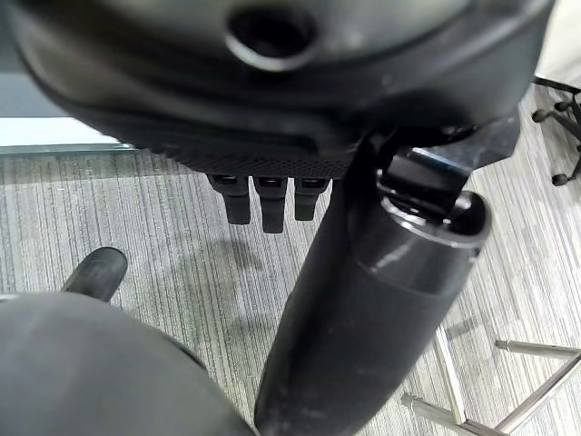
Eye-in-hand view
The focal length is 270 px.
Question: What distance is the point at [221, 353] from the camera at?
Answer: About 20.7 inches from the camera.

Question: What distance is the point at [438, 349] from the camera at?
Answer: About 21.9 inches from the camera.

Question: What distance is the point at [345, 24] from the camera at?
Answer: About 1.6 inches from the camera.

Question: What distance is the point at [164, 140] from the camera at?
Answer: About 2.4 inches from the camera.

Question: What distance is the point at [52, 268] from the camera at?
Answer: About 17.4 inches from the camera.

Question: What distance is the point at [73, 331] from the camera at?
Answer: About 4.3 inches from the camera.

